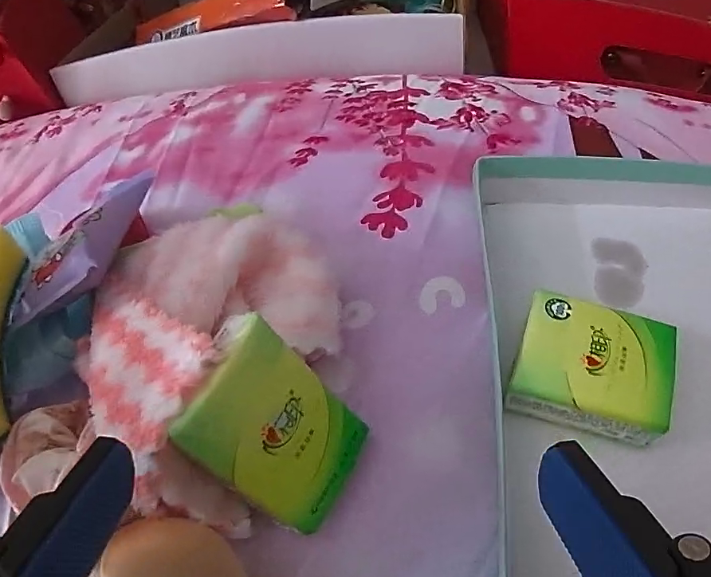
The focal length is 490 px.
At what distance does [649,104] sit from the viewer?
0.985ft

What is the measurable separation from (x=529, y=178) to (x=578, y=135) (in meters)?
0.080

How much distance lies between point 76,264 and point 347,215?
0.139 meters

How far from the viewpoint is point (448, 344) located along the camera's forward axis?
20.2 centimetres

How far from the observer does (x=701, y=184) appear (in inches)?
8.72

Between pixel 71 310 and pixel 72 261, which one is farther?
pixel 71 310

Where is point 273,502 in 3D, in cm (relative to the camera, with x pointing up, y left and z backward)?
(-6.6, 2.5, -14.1)

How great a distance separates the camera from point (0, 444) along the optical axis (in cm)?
14.1

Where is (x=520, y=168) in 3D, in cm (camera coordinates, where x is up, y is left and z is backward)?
(6.1, -8.4, -23.4)

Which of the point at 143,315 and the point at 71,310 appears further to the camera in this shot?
the point at 71,310

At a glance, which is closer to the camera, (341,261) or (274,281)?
(274,281)

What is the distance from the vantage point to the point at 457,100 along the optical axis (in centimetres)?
31.5

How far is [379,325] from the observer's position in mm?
212

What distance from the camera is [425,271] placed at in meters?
0.228

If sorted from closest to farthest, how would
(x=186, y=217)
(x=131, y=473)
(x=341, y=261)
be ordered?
1. (x=131, y=473)
2. (x=341, y=261)
3. (x=186, y=217)

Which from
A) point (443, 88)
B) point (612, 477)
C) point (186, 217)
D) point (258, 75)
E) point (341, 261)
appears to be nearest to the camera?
point (612, 477)

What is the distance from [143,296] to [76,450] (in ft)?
0.203

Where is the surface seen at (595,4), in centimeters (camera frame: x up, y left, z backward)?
(25.2, -21.5, -34.4)

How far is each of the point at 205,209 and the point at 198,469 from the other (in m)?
0.176

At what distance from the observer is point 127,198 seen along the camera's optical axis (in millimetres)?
198

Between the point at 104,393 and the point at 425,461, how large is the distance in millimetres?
114

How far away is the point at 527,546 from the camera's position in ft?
0.478

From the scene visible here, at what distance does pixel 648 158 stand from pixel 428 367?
20.4cm
